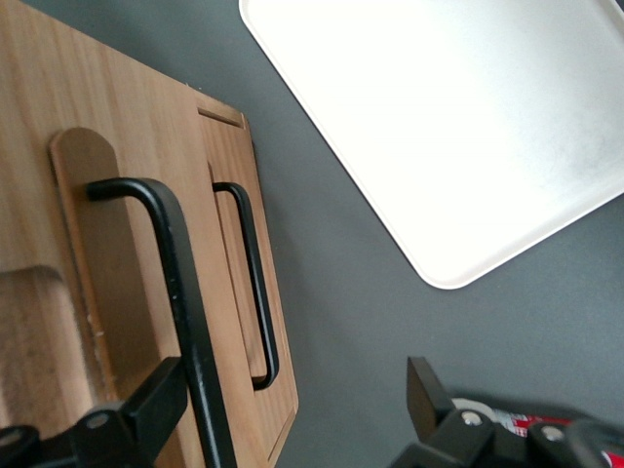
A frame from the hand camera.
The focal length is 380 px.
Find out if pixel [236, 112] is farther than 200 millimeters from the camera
yes

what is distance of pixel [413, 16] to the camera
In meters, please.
0.36 meters

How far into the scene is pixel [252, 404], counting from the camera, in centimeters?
28 centimeters

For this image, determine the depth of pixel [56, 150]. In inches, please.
5 inches

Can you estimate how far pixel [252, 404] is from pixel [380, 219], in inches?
9 inches

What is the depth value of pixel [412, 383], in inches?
5 inches

